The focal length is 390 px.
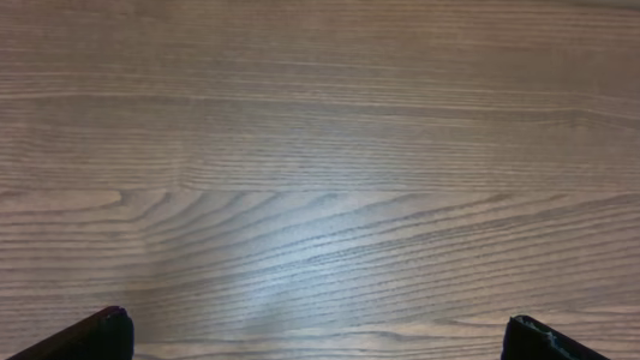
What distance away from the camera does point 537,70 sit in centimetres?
46.4

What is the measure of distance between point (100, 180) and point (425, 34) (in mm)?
365

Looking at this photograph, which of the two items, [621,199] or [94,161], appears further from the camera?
[621,199]

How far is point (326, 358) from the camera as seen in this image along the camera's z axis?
1.056ft

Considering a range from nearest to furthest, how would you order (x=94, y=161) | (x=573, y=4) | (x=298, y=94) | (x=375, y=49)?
1. (x=94, y=161)
2. (x=298, y=94)
3. (x=375, y=49)
4. (x=573, y=4)

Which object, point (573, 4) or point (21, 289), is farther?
point (573, 4)

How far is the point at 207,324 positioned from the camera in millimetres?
311

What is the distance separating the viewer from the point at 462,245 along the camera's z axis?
1.241 feet

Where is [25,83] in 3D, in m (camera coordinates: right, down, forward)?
(-0.254, -0.083, 0.336)

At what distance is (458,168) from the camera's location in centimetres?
40.2

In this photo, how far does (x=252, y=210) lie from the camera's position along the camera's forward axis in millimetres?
345

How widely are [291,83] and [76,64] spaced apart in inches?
7.64

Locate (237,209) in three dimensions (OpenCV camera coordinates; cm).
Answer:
(-7.3, 2.6, 34.3)

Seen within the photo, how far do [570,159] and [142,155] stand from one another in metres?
0.448

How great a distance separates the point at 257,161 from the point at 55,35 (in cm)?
21.5

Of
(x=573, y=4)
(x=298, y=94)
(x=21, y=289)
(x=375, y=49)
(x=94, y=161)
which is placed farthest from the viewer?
(x=573, y=4)

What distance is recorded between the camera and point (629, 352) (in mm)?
383

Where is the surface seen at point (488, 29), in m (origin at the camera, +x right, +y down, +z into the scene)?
(0.200, -0.179, 0.466)

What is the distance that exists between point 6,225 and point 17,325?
0.255 ft

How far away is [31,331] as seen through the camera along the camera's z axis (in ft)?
0.932

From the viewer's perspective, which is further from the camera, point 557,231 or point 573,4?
point 573,4

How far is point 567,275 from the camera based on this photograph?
1.290 feet

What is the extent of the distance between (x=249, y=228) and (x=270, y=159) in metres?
0.068
